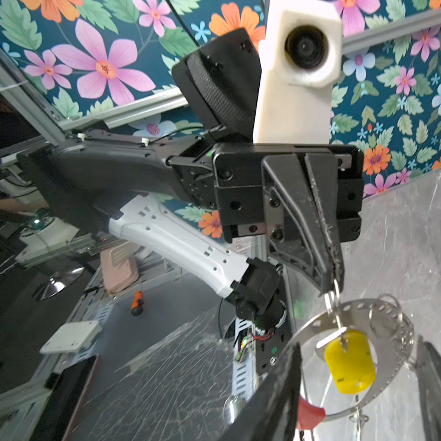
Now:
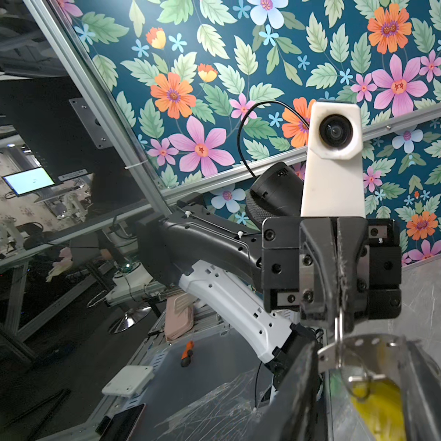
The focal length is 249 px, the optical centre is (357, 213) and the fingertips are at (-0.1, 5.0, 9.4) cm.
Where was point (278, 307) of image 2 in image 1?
[239, 236]
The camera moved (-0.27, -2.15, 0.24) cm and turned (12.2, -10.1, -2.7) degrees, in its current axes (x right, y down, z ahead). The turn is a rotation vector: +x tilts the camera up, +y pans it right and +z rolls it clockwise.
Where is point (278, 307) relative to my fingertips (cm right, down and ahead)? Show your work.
Same point in image 1: (239, 236)
Lens distortion: small, but non-square pixels can throw off triangulation
Estimated depth ≈ 18.5 cm
Right of the camera ≈ -5.9 cm
Down from the camera ≈ 6.6 cm
From the fingertips = (right, down, depth) - fingertips = (-5.9, 6.6, 18.5) - (-0.1, 5.0, 9.4) = (-5.8, 1.6, 9.1) cm
Between the fingers? no
